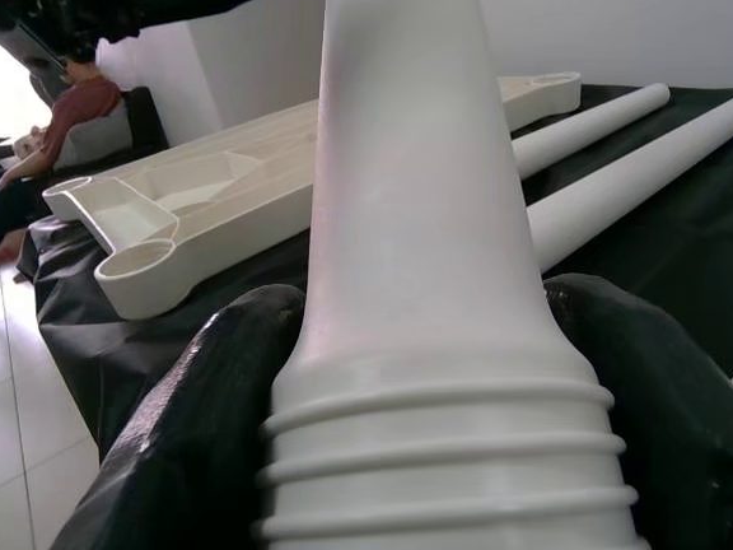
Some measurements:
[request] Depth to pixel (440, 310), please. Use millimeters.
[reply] approximately 64mm
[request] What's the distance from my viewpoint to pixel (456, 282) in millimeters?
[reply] approximately 66mm
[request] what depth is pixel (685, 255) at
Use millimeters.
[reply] approximately 288mm
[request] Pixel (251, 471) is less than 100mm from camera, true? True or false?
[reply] true
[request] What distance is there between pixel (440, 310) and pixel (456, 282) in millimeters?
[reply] approximately 5mm
